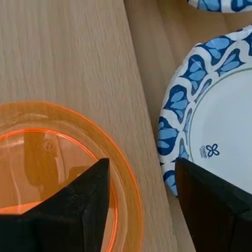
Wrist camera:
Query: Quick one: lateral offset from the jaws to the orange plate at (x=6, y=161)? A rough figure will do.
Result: left: 10 centimetres
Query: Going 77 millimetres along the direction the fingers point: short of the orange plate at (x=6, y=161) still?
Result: nope
